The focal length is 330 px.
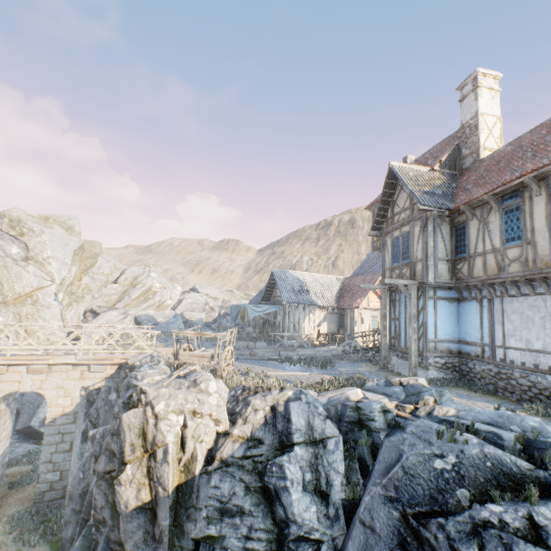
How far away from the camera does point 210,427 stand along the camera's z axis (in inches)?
322

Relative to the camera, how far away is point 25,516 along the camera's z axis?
13421 millimetres

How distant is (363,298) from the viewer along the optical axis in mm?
26185

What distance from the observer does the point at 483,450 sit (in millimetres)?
5829

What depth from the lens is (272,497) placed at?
695cm

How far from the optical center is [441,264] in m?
13.1

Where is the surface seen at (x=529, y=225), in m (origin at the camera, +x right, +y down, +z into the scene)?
(8.03, -1.58, 9.81)

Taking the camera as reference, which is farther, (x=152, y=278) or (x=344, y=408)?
(x=152, y=278)

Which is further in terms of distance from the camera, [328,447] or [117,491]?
[117,491]

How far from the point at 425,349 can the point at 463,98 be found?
1298 centimetres

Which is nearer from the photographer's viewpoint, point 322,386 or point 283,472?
point 283,472

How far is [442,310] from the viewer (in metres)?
13.5

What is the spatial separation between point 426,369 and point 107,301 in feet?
105

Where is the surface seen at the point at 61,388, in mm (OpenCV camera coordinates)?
(-9298, 4925, 14972)

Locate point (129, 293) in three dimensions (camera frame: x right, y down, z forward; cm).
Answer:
(-1528, 190, 3548)

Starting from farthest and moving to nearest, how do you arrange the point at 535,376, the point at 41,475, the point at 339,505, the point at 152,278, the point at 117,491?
the point at 152,278
the point at 41,475
the point at 535,376
the point at 117,491
the point at 339,505

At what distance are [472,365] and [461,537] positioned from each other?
28.6 ft

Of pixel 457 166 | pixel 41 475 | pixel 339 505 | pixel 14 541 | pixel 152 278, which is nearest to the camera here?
pixel 339 505

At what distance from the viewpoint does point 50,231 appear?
3456cm

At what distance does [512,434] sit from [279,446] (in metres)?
4.88

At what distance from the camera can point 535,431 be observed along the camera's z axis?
5.94 metres

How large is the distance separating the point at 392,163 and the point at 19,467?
25657mm

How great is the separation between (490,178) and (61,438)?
67.7ft
